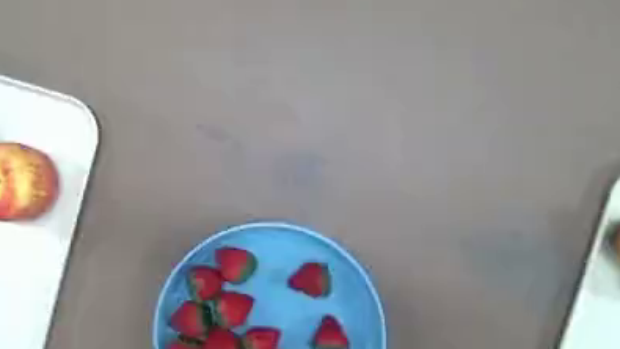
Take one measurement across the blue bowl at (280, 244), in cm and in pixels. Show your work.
True size ≈ 19.8 cm
Edge pixels: (154, 335), (385, 335)
Size in pixels = 385 − 154 = 231 px
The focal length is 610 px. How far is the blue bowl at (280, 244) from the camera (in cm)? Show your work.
Distance from the camera = focal length × true size / size in pixels = 610 × 19.8 / 231 = 52.3 cm
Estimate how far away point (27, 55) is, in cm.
53.2
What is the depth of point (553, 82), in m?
0.502
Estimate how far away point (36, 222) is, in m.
0.547
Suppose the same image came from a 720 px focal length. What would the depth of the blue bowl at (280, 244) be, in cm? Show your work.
Distance from the camera = focal length × true size / size in pixels = 720 × 19.8 / 231 = 61.7 cm
